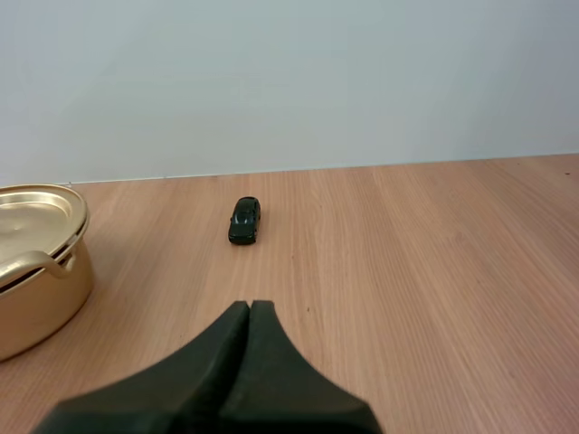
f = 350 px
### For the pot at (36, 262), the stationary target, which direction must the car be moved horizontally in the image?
Left

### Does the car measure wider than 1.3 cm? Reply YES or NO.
YES

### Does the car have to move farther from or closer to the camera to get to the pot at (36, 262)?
Closer

